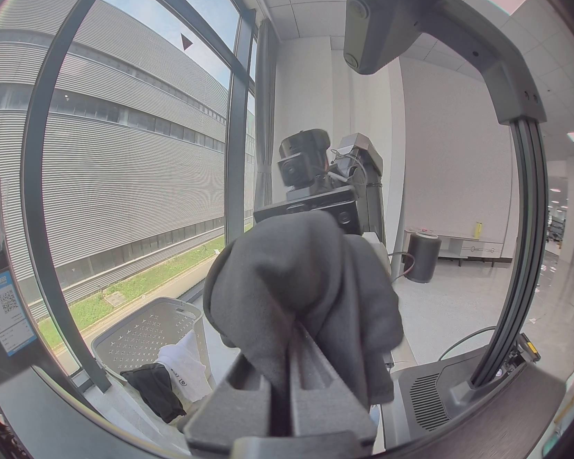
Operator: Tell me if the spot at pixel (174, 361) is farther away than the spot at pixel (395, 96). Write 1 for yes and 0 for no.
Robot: 0
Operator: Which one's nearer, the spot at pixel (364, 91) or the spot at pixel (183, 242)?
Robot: spot at pixel (183, 242)
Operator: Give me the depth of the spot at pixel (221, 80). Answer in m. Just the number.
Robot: 1.156
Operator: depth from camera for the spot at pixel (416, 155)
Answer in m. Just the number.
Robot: 1.966
